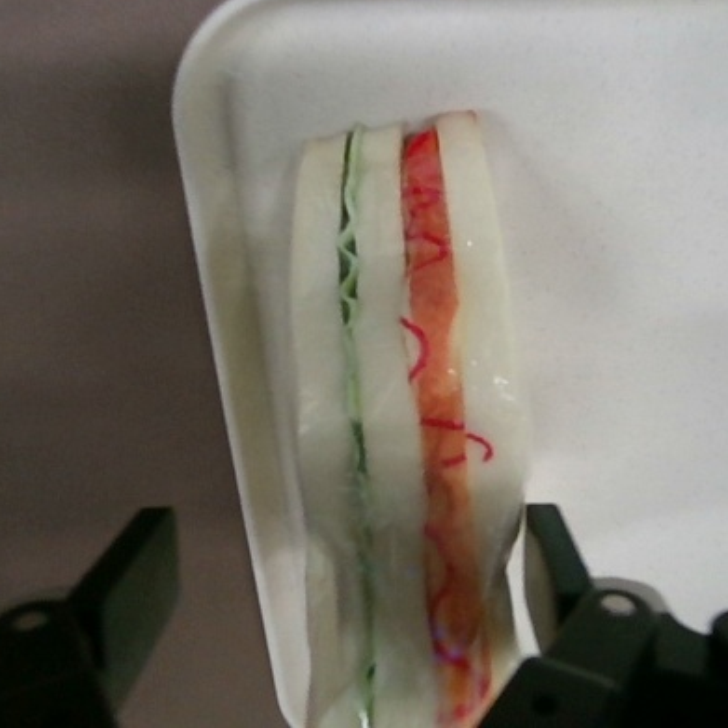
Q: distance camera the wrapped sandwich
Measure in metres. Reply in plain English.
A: Somewhere near 0.152 m.
